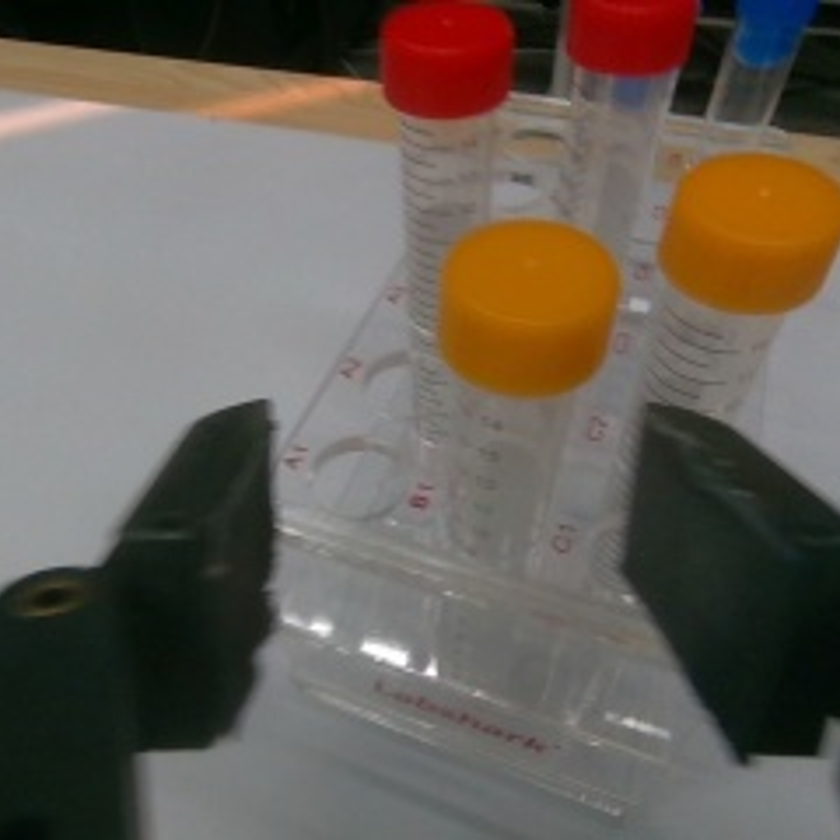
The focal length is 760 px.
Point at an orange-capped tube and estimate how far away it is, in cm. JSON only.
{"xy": [761, 211], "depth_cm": 9.2}
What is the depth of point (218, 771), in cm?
16.8
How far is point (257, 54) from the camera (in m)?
1.521
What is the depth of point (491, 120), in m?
0.124
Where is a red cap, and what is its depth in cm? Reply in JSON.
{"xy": [446, 40], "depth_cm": 11.5}
